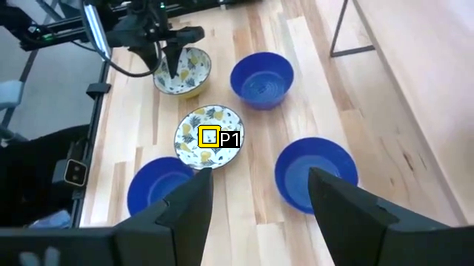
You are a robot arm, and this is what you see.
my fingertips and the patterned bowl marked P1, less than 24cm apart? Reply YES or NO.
NO

